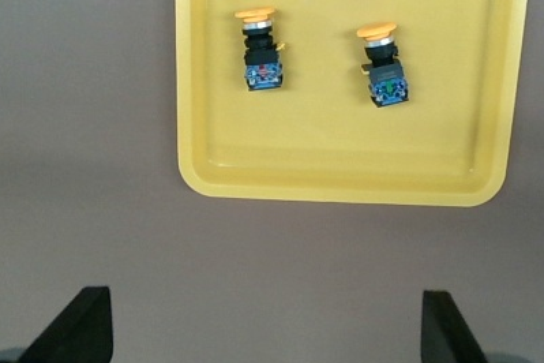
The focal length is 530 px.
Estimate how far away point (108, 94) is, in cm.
55.1
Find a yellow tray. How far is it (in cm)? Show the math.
Pixel: (311, 139)
Edge pixels: (178, 60), (517, 73)
Apparent size = √((517 − 178)² + (73 − 60)²) = 339 px
Actual size ≈ 33.2 cm
Depth = focal length × actual size ÷ apparent size = 530 × 33.2 ÷ 339 = 51.9 cm
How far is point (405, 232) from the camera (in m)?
0.577
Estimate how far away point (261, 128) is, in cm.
55.7
